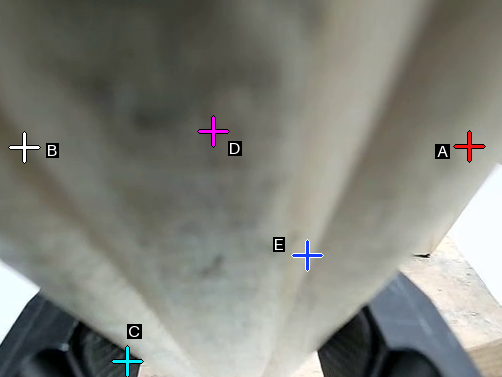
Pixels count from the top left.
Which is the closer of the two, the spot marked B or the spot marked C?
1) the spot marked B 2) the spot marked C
1
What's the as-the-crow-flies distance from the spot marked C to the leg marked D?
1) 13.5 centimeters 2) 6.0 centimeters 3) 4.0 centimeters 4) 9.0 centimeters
2
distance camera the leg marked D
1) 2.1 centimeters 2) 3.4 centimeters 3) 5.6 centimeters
2
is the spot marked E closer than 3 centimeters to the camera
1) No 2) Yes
1
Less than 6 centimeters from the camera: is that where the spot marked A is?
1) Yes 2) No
1
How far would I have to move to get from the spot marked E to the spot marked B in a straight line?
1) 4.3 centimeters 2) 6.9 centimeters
1
